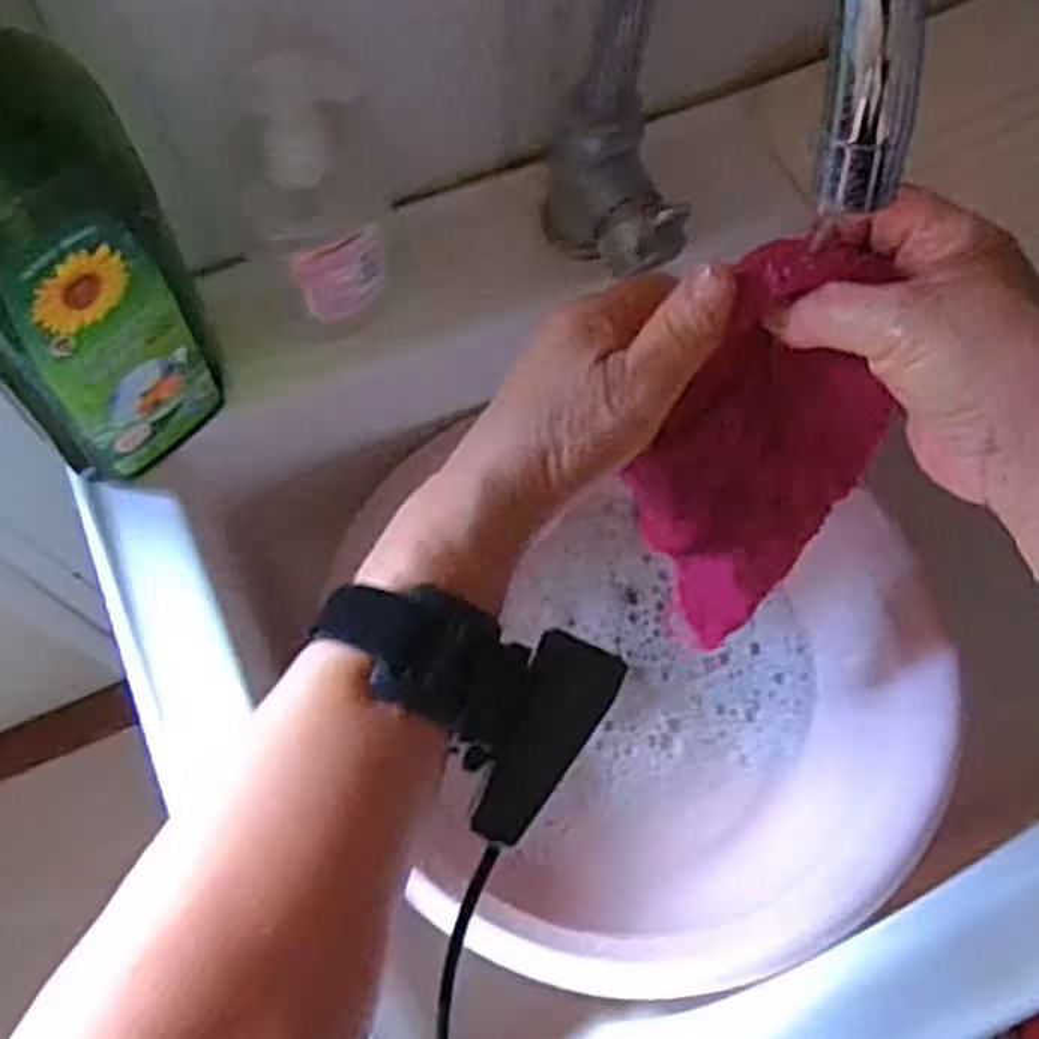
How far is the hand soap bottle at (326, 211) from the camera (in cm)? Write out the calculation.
Edges: (283, 47), (348, 332)
Real span ≈ 13.2 cm
Span in pixels = √((348 - 283)² + (332 - 47)²) = 292 px
Focal length ≈ 1000 px
Distance from the camera = focal length × real span / span in pixels = 1000 × 13.2 / 292 = 45.2 cm
